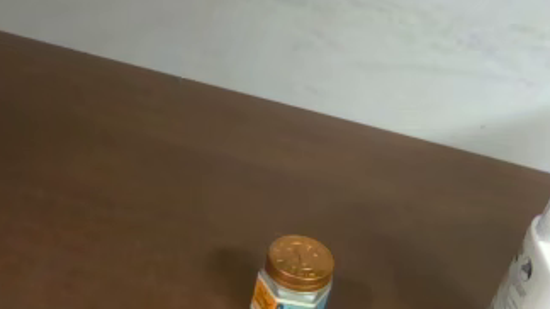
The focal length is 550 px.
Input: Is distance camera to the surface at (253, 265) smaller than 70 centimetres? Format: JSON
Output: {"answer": true}
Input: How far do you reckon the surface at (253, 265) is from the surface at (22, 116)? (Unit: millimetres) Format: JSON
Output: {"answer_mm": 270}
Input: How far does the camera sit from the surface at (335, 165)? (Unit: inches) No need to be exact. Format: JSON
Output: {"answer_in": 21}
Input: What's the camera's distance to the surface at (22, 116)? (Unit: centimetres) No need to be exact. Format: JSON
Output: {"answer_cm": 51}
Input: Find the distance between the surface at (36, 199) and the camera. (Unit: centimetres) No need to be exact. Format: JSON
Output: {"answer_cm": 40}
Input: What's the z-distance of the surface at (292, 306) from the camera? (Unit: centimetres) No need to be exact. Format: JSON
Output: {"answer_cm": 31}
